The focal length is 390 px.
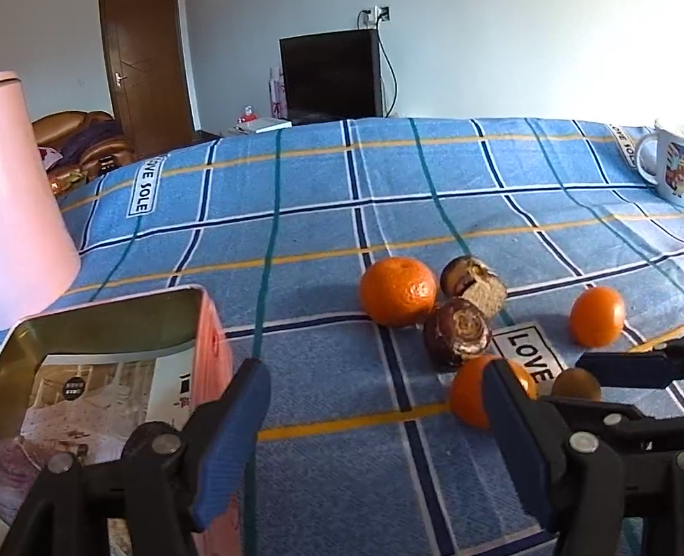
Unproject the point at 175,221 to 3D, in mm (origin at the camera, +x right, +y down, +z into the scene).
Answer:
(-172, -57, 375)

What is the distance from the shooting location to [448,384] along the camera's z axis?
0.194 meters

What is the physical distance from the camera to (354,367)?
212 mm

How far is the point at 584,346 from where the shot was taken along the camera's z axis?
0.200 m

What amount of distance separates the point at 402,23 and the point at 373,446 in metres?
1.738

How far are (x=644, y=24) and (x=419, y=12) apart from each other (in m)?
0.917

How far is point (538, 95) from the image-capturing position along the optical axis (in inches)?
43.95

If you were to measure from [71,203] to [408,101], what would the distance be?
1.520 meters

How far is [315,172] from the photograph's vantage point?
0.397m

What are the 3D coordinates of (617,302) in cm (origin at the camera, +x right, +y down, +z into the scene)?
(16.1, 1.6, 18.8)

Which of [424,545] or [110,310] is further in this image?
[110,310]

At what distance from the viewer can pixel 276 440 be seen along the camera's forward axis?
6.96 inches

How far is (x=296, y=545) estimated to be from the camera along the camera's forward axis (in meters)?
0.131

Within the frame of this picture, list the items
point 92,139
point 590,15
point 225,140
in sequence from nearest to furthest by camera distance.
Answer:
point 225,140 < point 590,15 < point 92,139

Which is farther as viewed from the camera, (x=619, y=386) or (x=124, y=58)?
(x=124, y=58)

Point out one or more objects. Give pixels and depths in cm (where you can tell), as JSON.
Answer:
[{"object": "pink tin", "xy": [116, 305], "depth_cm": 20.5}, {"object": "purple-brown fruit", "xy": [4, 471]}, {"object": "small fruit", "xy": [577, 383], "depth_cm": 15.7}, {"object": "printed mug", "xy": [683, 164], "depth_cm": 31.7}]

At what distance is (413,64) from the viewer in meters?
1.481

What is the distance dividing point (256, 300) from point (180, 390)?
0.087 metres
